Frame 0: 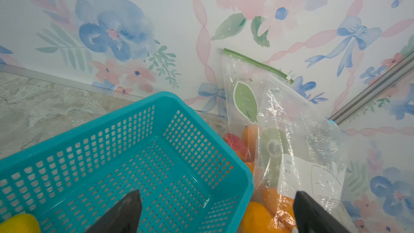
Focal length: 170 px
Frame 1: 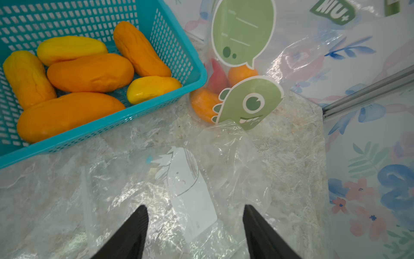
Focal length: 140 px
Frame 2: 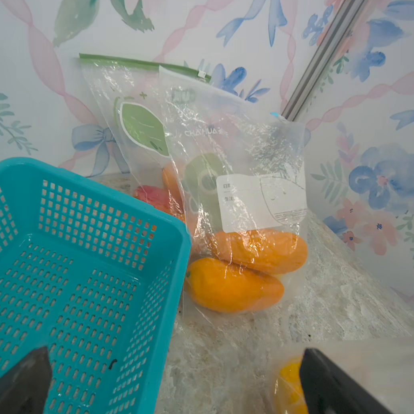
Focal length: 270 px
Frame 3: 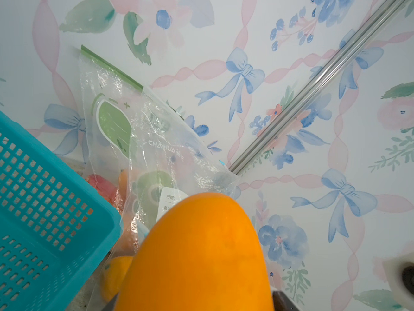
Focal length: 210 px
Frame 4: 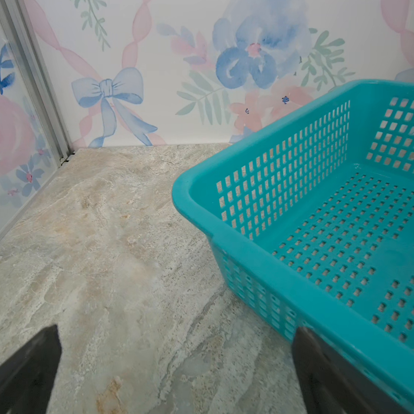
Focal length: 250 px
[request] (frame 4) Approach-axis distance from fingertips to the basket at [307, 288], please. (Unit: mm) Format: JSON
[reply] {"result_mm": 19}
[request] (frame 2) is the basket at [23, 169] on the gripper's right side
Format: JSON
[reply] {"result": false}
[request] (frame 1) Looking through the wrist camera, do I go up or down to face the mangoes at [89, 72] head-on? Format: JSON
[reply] {"result": "up"}
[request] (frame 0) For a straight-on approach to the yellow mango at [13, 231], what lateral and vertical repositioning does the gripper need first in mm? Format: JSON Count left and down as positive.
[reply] {"left_mm": 241, "down_mm": 134}
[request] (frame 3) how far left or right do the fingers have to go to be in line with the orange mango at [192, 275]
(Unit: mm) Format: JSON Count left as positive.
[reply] {"left_mm": 3}
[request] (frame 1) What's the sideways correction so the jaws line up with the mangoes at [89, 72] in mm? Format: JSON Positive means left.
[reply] {"left_mm": 208}
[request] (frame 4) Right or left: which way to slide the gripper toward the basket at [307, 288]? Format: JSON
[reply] {"result": "right"}
